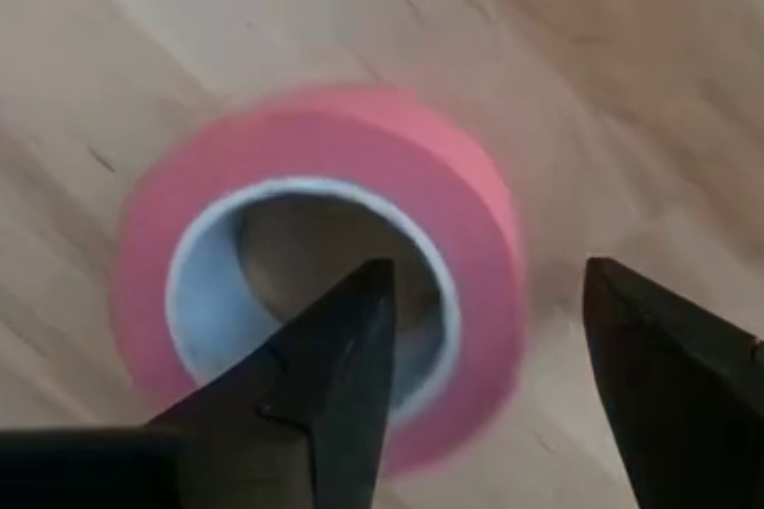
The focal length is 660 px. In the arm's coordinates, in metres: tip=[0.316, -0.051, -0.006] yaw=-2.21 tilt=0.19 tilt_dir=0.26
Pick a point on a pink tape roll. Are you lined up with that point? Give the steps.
Pink tape roll: pixel (353, 142)
Spot straight below the gripper: (500, 282)
Offset right in the image ≈ -0.020 m
Offset up in the image ≈ 0.025 m
Image right, in the arm's axes = (cos(yaw), sin(yaw)) = (cos(-2.21), sin(-2.21)) = (-0.597, -0.803)
Image up, in the arm's axes = (-sin(yaw), cos(yaw)) = (0.803, -0.597)
Move = offset right × image right + offset up × image up = -0.020 × (-0.597, -0.803) + 0.025 × (0.803, -0.597) = (0.032, 0.001) m
Target = tip + move = (0.316, -0.051) + (0.032, 0.001) = (0.348, -0.050) m
Distance to move = √(0.032² + 0.001²) = 0.032 m
Lined up (within 0.02 m)? 0.032 ≥ 0.02, so no
